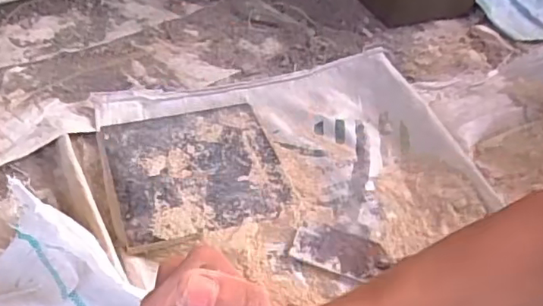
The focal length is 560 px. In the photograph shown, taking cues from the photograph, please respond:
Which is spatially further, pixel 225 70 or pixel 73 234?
pixel 225 70

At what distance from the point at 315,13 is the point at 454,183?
1.693ft

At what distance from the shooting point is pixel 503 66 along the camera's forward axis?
3.608ft

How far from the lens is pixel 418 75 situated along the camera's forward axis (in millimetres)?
1071

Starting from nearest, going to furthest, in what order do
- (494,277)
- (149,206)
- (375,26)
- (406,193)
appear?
(494,277) < (149,206) < (406,193) < (375,26)

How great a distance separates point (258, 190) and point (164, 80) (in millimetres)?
310

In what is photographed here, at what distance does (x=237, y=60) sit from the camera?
3.434ft

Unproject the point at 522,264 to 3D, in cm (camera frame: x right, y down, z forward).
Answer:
(13.3, 6.1, 32.4)

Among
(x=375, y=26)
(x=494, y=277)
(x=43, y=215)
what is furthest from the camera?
(x=375, y=26)

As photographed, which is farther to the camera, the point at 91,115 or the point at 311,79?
the point at 311,79

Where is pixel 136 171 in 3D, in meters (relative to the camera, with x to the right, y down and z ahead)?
(-0.197, 0.027, 0.793)

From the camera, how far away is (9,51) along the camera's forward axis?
0.98 metres

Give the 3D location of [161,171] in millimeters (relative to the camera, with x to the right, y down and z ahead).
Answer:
(-161, 26, 801)

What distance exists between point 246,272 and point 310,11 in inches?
26.38

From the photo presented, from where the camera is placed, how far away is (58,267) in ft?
1.95

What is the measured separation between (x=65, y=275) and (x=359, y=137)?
0.51 metres

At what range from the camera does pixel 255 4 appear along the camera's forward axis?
3.905 feet

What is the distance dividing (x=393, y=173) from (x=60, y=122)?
1.678ft

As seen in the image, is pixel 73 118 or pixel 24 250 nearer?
pixel 24 250

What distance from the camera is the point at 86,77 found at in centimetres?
94.1

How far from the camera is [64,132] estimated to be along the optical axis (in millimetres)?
825

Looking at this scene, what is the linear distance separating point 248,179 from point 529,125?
0.48 metres

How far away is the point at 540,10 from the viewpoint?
1326 millimetres
